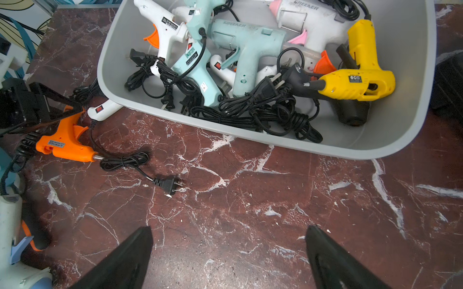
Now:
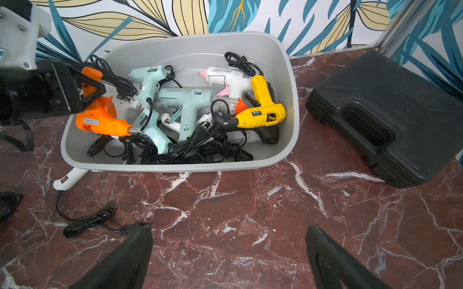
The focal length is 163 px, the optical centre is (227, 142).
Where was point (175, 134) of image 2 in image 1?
[225, 85]
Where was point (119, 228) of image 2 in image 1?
[153, 176]
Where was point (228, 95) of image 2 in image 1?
[305, 45]
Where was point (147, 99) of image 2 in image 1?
[200, 30]
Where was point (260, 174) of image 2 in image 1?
[324, 160]
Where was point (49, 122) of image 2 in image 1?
[86, 41]
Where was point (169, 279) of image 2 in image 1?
[199, 243]
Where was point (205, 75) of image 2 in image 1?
[277, 9]
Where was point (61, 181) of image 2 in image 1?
[96, 110]
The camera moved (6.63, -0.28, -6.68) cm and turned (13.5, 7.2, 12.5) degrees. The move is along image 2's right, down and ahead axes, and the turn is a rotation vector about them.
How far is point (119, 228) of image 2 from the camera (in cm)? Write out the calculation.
In image 1: (153, 176)
Lens distortion: small, but non-square pixels can throw off triangulation
Depth by eye ≈ 32.9 cm
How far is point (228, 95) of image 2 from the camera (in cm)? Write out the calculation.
In image 1: (305, 45)
Lens distortion: small, but non-square pixels can throw off triangulation
Depth by eye ≈ 40.6 cm
